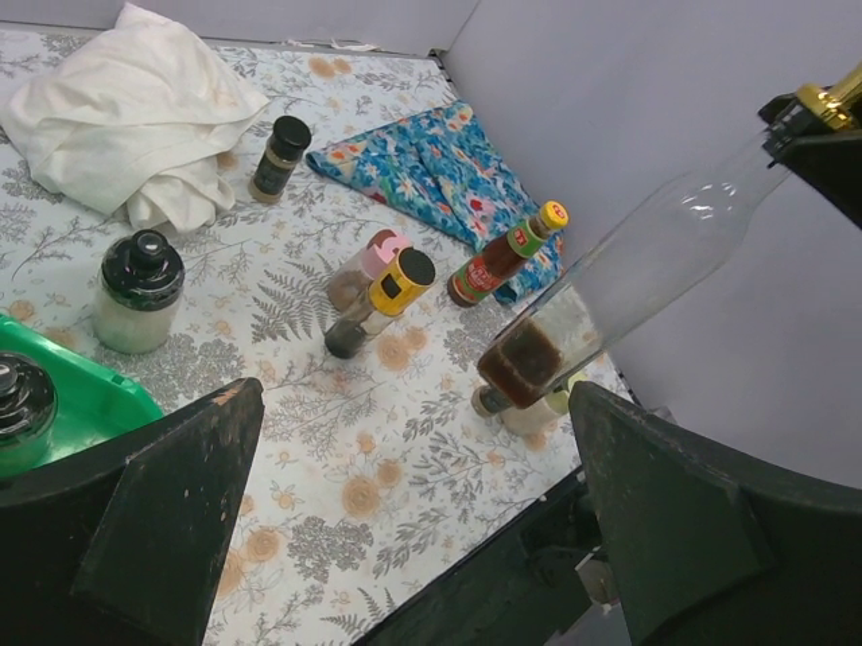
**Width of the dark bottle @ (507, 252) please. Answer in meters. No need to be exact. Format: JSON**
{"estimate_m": 0.05}

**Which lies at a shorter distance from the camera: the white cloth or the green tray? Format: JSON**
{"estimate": "green tray"}

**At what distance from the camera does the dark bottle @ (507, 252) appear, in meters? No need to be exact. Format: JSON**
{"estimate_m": 0.62}

